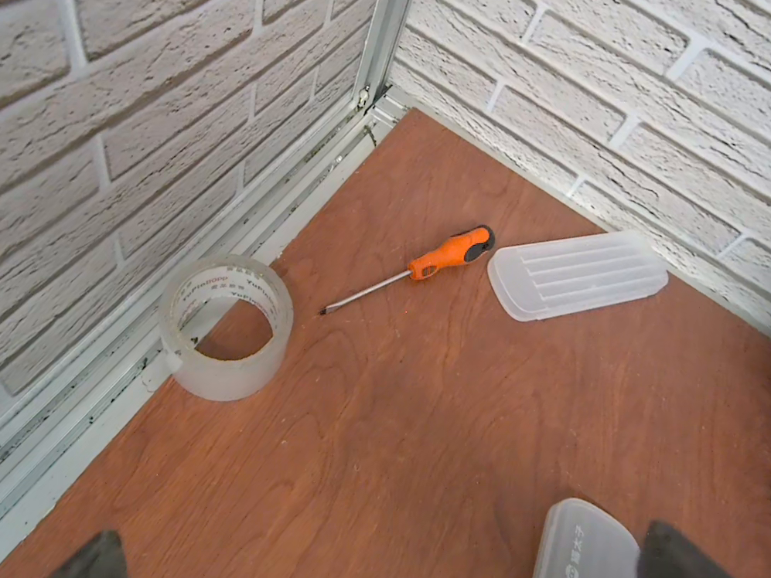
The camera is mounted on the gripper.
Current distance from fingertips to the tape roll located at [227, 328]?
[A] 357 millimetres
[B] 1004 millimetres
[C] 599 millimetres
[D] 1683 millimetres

[A]

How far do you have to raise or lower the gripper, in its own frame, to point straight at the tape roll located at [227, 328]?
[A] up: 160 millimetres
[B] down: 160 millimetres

[B]

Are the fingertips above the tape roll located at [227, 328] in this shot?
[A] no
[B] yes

[A]

